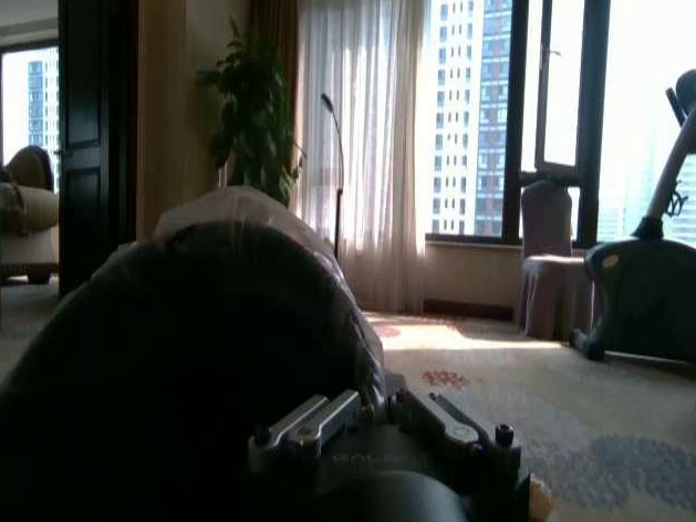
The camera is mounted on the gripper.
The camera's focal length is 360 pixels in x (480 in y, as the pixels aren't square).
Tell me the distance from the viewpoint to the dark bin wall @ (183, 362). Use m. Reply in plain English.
It's about 0.20 m away.
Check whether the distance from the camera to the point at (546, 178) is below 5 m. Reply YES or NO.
YES
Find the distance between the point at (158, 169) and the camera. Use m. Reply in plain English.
Approximately 2.73 m.
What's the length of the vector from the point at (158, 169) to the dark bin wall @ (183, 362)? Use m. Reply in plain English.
~2.92 m
